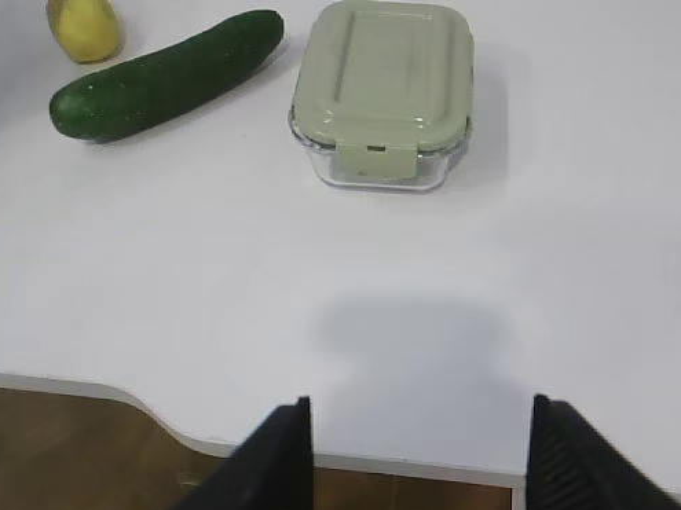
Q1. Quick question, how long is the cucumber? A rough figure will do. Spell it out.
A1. Seventeen centimetres.

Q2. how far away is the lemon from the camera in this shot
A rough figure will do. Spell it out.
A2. Forty-seven centimetres.

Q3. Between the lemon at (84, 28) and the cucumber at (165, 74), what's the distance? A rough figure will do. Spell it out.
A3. Nine centimetres.

